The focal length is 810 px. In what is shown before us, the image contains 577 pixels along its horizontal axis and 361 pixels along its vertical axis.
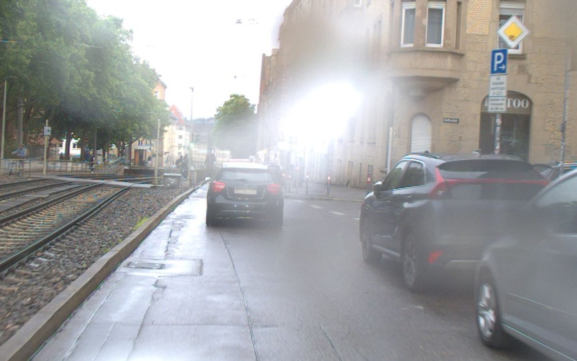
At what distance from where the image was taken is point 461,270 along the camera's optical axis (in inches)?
374

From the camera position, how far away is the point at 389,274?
11147 millimetres

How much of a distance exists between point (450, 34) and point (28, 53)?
104 ft

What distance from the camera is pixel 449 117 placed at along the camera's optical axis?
3128 centimetres

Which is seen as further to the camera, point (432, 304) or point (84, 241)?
point (84, 241)

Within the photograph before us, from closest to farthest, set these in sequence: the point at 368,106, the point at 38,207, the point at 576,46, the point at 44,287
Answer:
the point at 44,287
the point at 576,46
the point at 38,207
the point at 368,106

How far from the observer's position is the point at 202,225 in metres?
17.7

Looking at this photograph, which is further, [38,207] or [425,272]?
[38,207]

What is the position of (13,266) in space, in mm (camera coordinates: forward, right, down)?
(10076, -3472, 1036)

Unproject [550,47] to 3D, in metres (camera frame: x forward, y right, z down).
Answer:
(30.90, 9.88, -4.77)

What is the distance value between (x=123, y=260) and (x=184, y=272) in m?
1.15

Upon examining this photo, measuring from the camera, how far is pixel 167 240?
14.7 metres

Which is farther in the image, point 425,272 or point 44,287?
point 425,272

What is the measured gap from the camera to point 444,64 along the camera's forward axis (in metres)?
30.7

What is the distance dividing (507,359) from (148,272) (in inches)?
210

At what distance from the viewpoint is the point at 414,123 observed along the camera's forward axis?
32570 mm

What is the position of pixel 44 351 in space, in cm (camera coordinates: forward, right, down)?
(603, -184, 123)

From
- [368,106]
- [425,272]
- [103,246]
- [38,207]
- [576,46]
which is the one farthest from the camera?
[368,106]

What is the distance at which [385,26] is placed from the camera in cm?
3646

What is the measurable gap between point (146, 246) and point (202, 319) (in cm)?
612

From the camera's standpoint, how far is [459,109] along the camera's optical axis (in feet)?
103

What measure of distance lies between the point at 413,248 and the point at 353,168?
35116mm

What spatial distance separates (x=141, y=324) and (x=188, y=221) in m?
11.7
